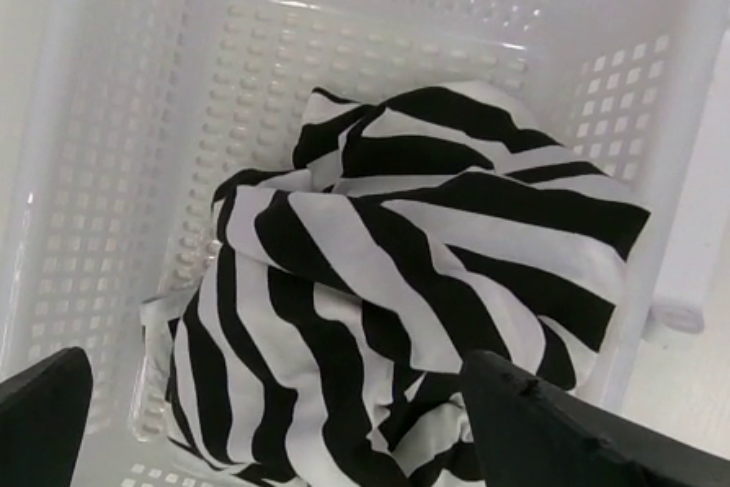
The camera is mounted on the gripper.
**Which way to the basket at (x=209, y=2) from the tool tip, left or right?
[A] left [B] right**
A

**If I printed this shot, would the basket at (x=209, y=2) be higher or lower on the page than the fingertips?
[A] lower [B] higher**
B

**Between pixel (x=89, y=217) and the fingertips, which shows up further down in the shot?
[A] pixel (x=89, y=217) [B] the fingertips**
B

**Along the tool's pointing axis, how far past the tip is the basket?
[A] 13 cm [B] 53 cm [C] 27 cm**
C

